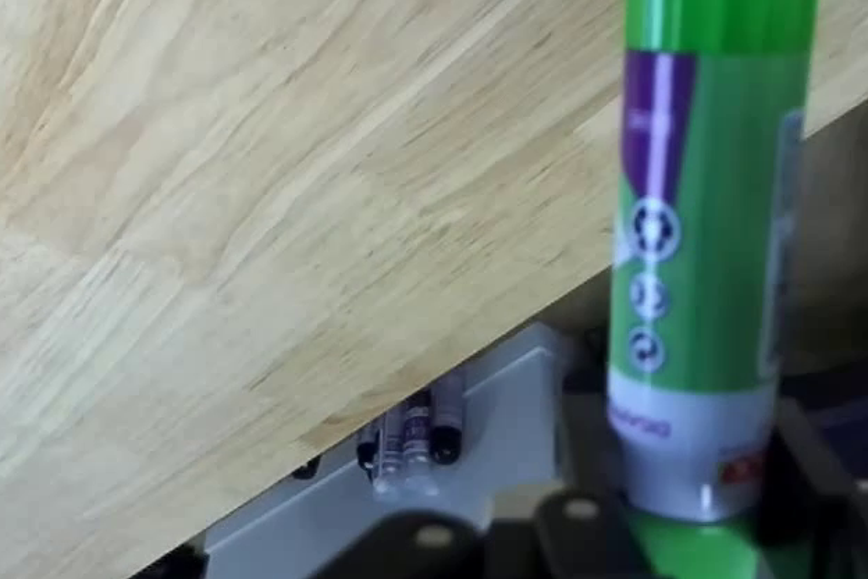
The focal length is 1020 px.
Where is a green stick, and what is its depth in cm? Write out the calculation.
Location: (711, 215)
Opposite edges: (614, 268), (785, 286)
Span in pixels = √((785 - 614)² + (286 - 268)²) = 172 px
Actual span ≈ 2.4 cm
Depth = focal length · actual span / span in pixels = 1020 · 2.4 / 172 = 14.2 cm
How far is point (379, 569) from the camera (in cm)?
11.3
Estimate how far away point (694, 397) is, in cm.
14.7
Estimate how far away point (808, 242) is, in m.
1.503
